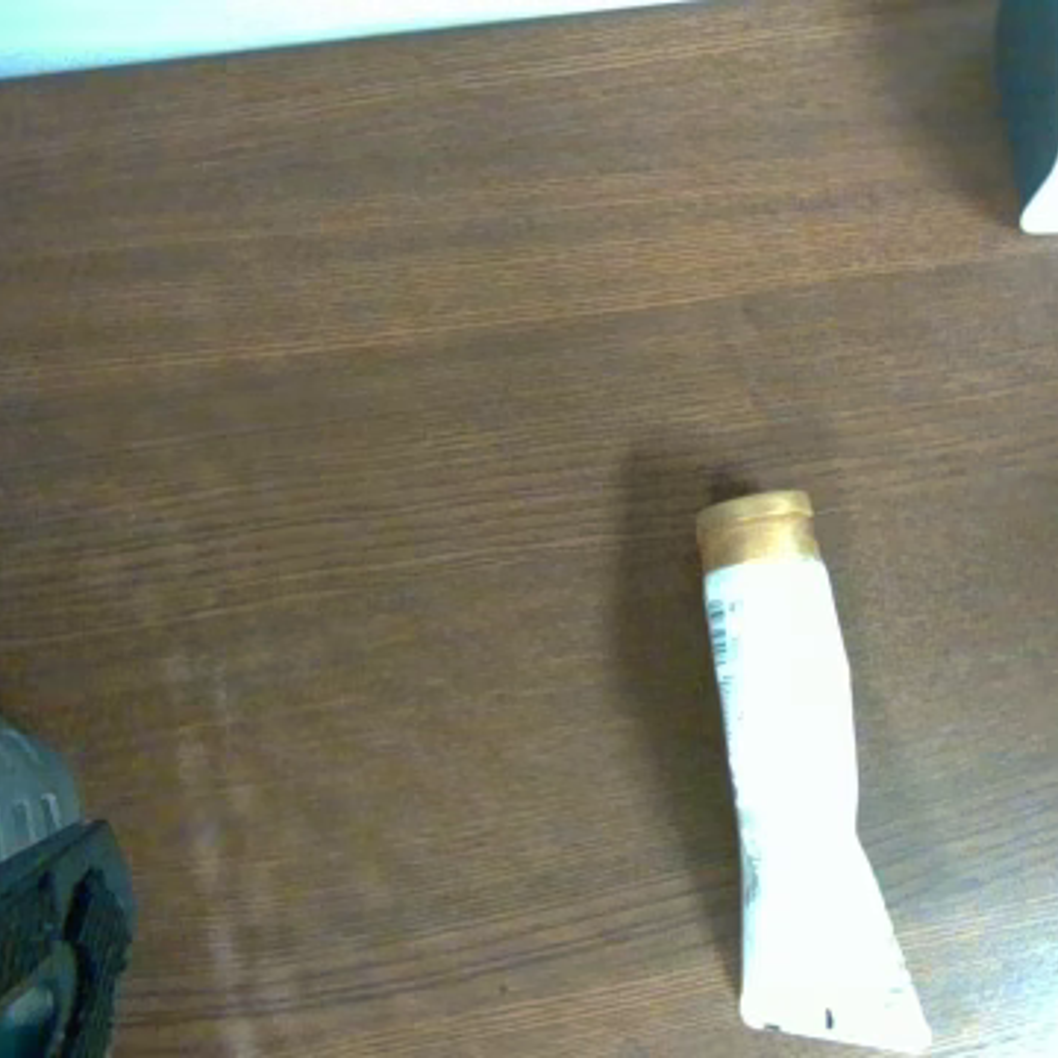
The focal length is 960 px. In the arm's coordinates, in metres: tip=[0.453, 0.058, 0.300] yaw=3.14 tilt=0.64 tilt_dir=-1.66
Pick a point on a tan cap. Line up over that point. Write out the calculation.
Tan cap: pixel (756, 527)
Going straight down, the gripper lands at: (556, 743)
Error right in the picture ≈ 0.078 m
Error up in the picture ≈ 0.086 m
Picture right, in the arm's axes = (cos(yaw), sin(yaw)) = (cos(3.14), sin(3.14)) = (-1.000, 0.002)
Picture up, in the arm's axes = (-sin(yaw), cos(yaw)) = (-0.002, -1.000)
Move = error right * picture right + error up * picture up = 0.078 * (-1.000, 0.002) + 0.086 * (-0.002, -1.000) = (-0.078, -0.086) m
New position = tip + move = (0.453, 0.058) + (-0.078, -0.086) = (0.375, -0.028) m
Distance to move = sqrt((-0.078)^2 + (-0.086)^2) = 0.116 m
Lined up to begin with (within 0.02 m)? 0.116 >= 0.02, so no
